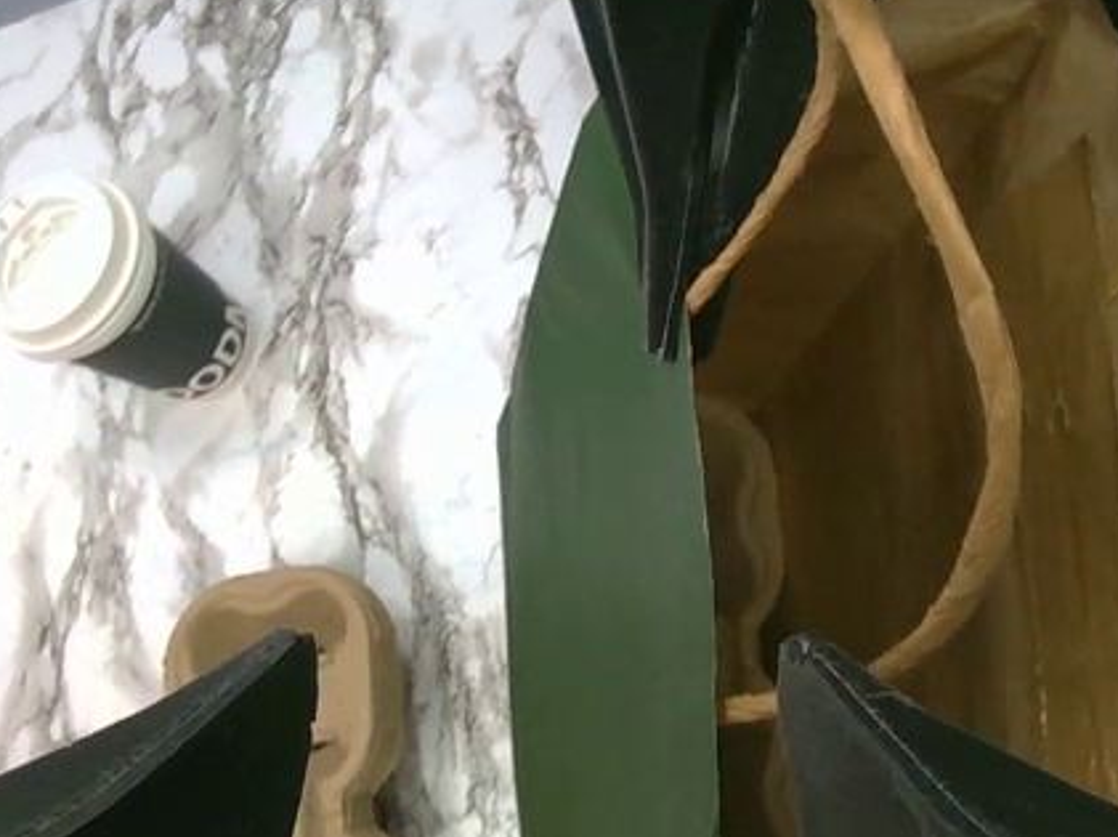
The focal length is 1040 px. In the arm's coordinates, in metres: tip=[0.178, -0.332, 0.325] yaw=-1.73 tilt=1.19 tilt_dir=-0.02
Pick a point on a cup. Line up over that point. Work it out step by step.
Cup: pixel (83, 282)
Going straight down, the gripper lands at: (653, 705)
Gap right in the image ≈ -0.292 m
Gap up in the image ≈ 0.210 m
Image right, in the arm's axes = (cos(yaw), sin(yaw)) = (cos(-1.73), sin(-1.73)) = (-0.159, -0.987)
Image up, in the arm's axes = (-sin(yaw), cos(yaw)) = (0.987, -0.159)
Move = gap right * image right + gap up * image up = -0.292 * (-0.159, -0.987) + 0.210 * (0.987, -0.159) = (0.254, 0.255) m
Target = tip + move = (0.178, -0.332) + (0.254, 0.255) = (0.432, -0.077) m
Distance to move = sqrt(0.254^2 + 0.255^2) = 0.360 m
Lined up to begin with (within 0.02 m)? 0.360 >= 0.02, so no
